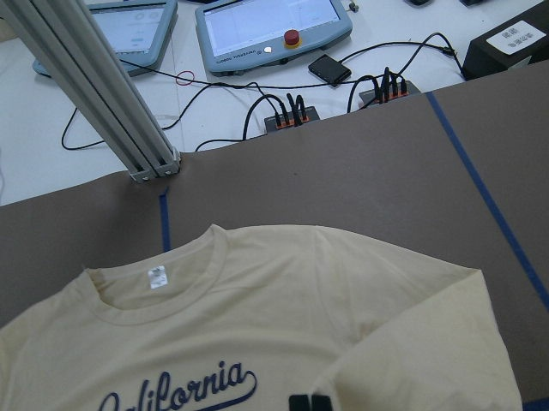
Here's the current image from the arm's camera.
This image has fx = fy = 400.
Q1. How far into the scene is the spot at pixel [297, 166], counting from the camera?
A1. 54.1 centimeters

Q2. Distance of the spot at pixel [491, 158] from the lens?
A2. 50.2 centimeters

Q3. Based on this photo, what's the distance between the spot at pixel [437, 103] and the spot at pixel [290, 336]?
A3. 37.7 centimeters

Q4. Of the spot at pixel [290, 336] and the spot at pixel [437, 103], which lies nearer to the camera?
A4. the spot at pixel [290, 336]

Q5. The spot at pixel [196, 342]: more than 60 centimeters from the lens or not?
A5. no

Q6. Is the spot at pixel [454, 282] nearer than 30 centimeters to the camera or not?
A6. no

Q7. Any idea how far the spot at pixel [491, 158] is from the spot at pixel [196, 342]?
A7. 42.3 centimeters

